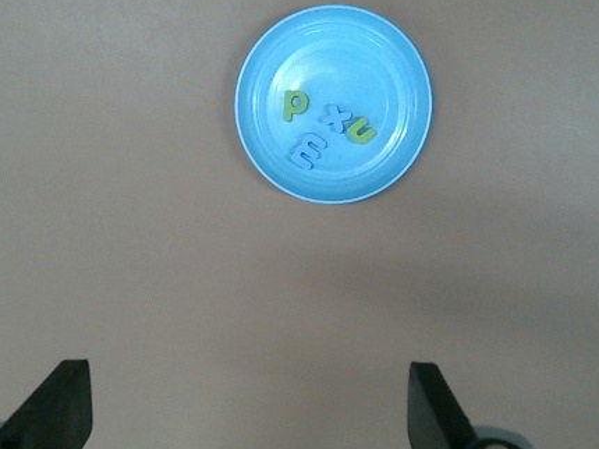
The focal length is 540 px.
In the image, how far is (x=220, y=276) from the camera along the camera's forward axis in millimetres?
608

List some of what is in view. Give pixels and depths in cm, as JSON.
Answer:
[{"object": "blue plate", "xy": [390, 57], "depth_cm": 54.3}]

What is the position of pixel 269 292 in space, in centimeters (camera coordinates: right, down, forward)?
(-3.4, 7.5, 61.2)

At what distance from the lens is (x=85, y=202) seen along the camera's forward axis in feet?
1.938

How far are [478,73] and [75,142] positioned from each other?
0.437 metres

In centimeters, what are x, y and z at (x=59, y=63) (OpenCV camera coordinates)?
(-25.7, -17.2, 55.8)

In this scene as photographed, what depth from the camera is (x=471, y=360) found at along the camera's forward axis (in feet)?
2.062

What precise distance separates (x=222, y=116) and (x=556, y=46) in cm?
35.6

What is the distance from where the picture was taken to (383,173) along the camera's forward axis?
56.4 centimetres

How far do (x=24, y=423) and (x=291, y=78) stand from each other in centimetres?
47.9

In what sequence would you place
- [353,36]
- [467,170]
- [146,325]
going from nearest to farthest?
[353,36] → [467,170] → [146,325]

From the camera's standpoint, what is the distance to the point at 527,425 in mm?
646

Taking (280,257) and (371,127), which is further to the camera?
(280,257)

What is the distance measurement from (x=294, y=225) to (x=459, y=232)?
0.179 meters

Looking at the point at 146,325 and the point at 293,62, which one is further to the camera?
the point at 146,325

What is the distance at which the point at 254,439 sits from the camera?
0.651 m

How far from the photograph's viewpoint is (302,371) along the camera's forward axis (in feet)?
2.074

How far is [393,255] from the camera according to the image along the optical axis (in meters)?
0.602
